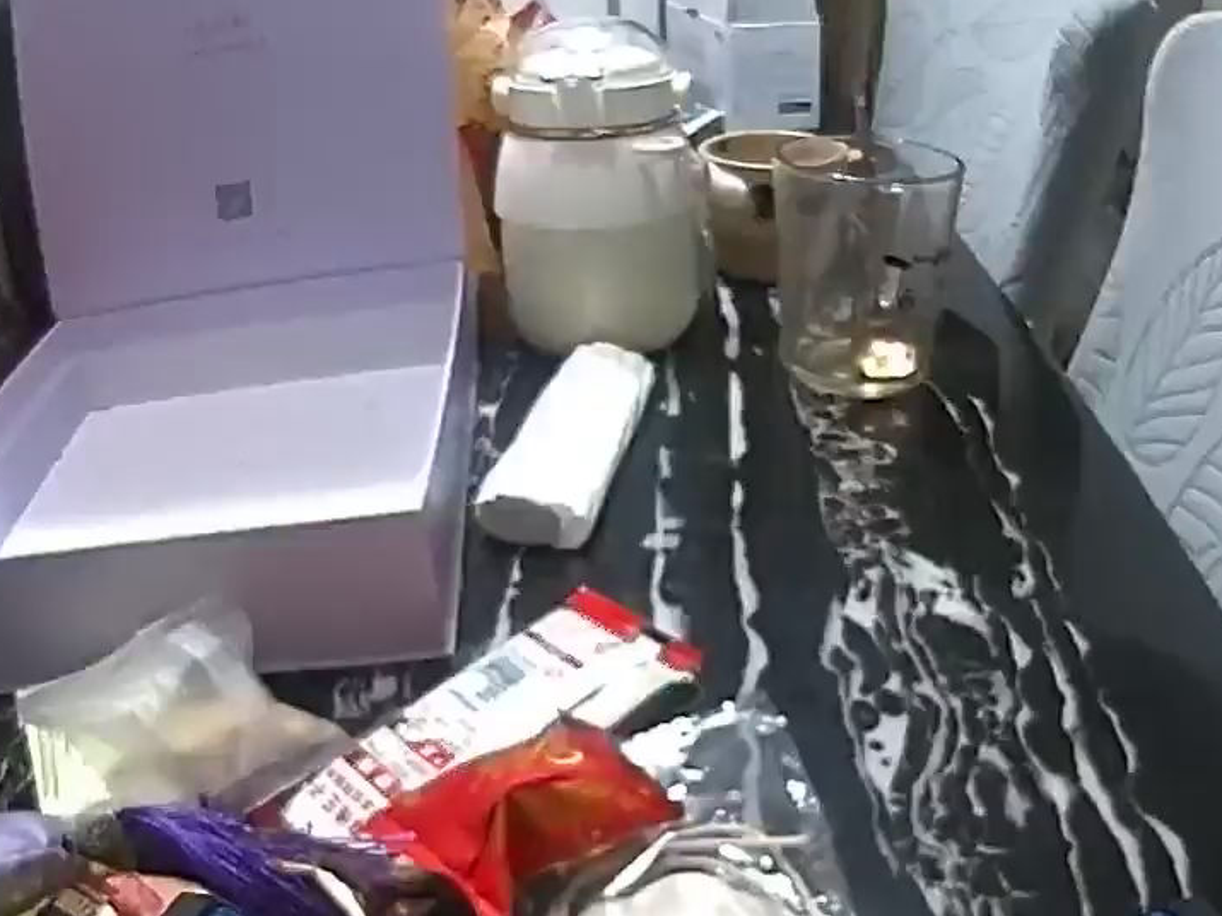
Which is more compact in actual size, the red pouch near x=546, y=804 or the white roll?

the red pouch

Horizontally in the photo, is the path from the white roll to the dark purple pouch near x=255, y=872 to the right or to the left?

left

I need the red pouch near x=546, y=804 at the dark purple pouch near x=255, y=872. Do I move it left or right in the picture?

left

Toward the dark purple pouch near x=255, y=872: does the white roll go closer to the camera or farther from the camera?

closer

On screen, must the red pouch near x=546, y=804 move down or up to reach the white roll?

up

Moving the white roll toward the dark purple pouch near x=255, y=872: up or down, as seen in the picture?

down

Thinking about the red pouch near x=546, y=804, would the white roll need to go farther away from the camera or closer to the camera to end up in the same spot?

closer

